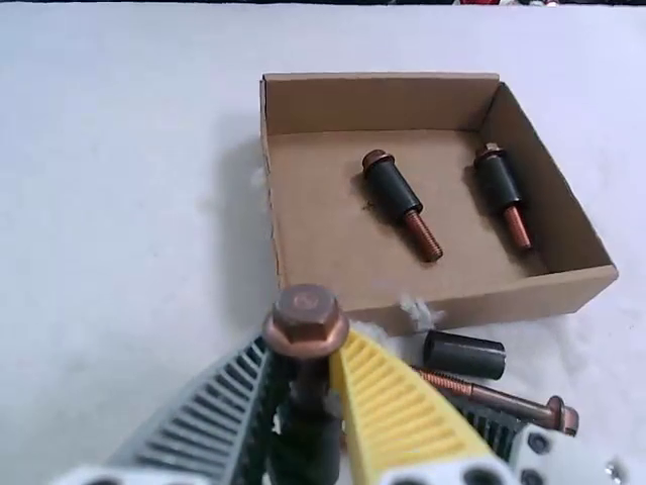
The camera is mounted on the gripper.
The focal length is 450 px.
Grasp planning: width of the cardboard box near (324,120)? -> 16.4 centimeters
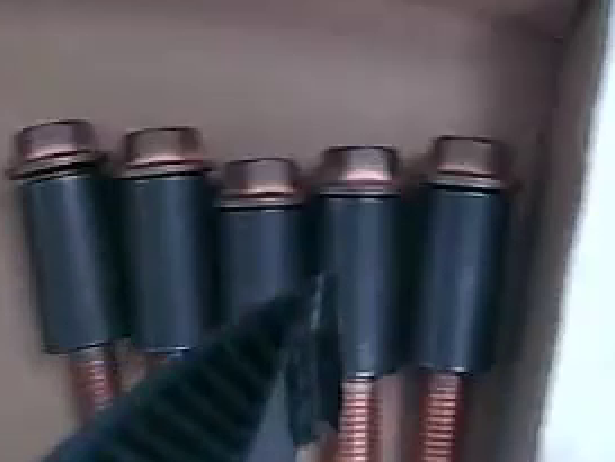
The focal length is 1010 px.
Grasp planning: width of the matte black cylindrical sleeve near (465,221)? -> 1.5 centimeters
